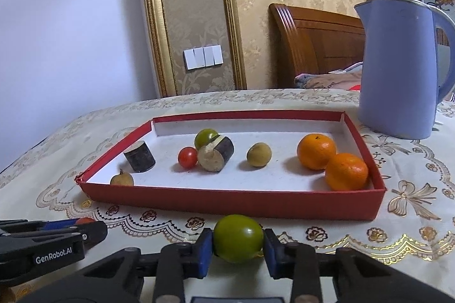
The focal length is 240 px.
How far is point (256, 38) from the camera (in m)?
1.068
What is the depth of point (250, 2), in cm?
96.3
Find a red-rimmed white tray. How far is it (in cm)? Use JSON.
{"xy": [169, 191], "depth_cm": 20.6}
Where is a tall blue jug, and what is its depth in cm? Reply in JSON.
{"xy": [401, 94], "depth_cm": 28.6}
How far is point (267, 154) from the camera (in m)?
0.264
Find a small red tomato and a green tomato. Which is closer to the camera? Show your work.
Small red tomato: at (186, 157), depth: about 28.4 cm
Green tomato: at (237, 236), depth: about 13.1 cm
Comparison: 13.1 < 28.4
Answer: green tomato
